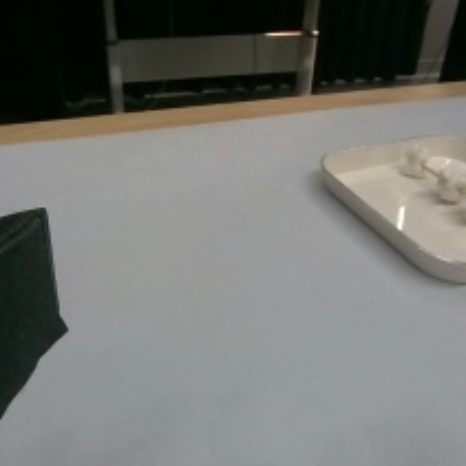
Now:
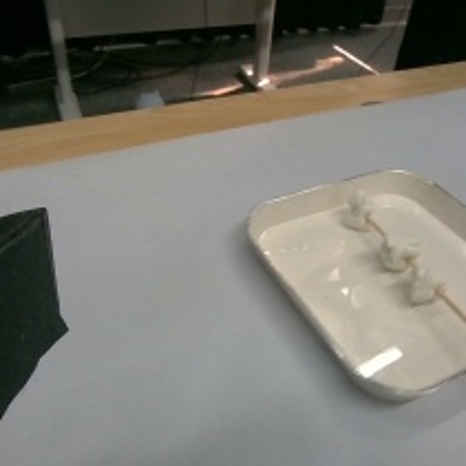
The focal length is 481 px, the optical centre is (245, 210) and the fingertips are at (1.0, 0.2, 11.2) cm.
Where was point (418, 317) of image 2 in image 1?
out of view
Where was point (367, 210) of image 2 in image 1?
[423, 159]
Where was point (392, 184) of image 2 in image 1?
[442, 146]
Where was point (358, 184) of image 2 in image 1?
[414, 142]
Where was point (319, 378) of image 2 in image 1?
[392, 267]
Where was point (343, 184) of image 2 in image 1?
[401, 143]
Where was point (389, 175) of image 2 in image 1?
[440, 140]
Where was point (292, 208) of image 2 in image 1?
[360, 158]
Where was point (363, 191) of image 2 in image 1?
[418, 145]
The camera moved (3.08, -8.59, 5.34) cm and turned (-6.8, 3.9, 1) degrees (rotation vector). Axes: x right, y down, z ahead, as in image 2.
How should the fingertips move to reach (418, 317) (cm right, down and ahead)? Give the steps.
Match in image 1: out of view, so can't triangulate
Depth ~ 27.0 cm
Right of the camera = (x - centre x) * depth / focal length = (418 - 245) * 27.0 / 481 = 9.7 cm
Down from the camera = (y - centre y) * depth / focal length = (317 - 210) * 27.0 / 481 = 6.0 cm
Offset = (right, down, depth) - fingertips = (9.7, 6.0, 27.0) - (1.0, 0.2, 11.2) = (8.7, 5.8, 15.8) cm
Would the fingertips close on that exact spot? no
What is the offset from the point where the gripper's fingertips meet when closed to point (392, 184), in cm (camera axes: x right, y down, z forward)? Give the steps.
Match in image 1: (442, 146)
Lens distortion: small
Without the rotation = (442, 146) rotated by (6.8, -3.9, -1) degrees = (407, 86)
Parallax in y = 86 - 184 = -98 px
Pixels from centre = 86 - 210 = -124 px
Depth = (focal length * move down - pixels from centre * move ahead) / parallax = (481 * (-8.59) - (-124) * 5.34) / (-98) = (-4131.79 - (-662.16)) / (-98) = -3469.63 / (-98) = 35.4 cm
Right of the camera = (x - centre x) * depth / focal length = (392 - 245) * 35.4 / 481 = 10.8 cm
Down from the camera = (y - centre y) * depth / focal length = (184 - 210) * 35.4 / 481 = -1.9 cm
Offset = (right, down, depth) - fingertips = (10.8, -1.9, 35.4) - (1.0, 0.2, 11.2) = (9.8, -2.1, 24.2) cm
Would the fingertips close on that exact spot? no
